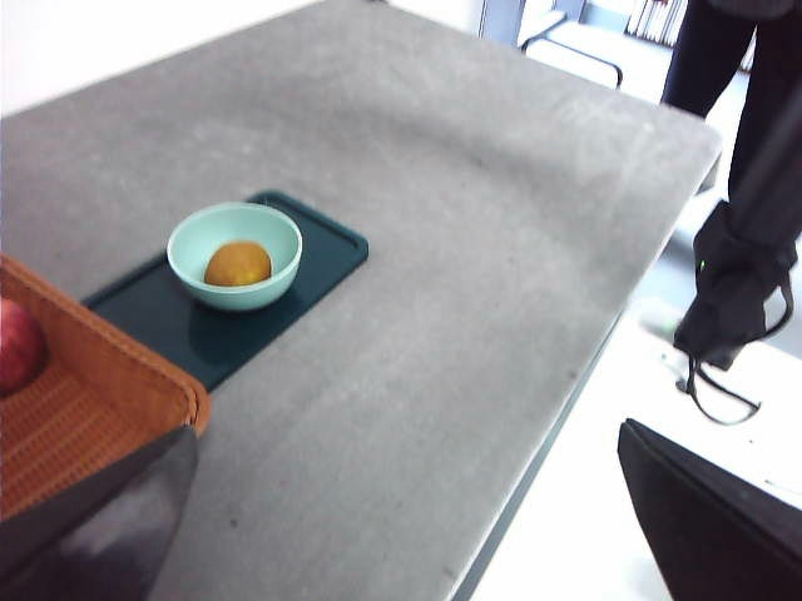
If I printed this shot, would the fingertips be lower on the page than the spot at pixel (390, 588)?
No.
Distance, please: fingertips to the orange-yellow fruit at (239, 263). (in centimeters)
It's 44.3 centimeters.
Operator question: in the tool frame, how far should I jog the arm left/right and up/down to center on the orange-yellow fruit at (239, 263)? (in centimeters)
Shift 16.0 centimeters to the left and 8.2 centimeters down.
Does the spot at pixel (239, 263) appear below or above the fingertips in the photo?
In the photo, the spot at pixel (239, 263) is above the fingertips.
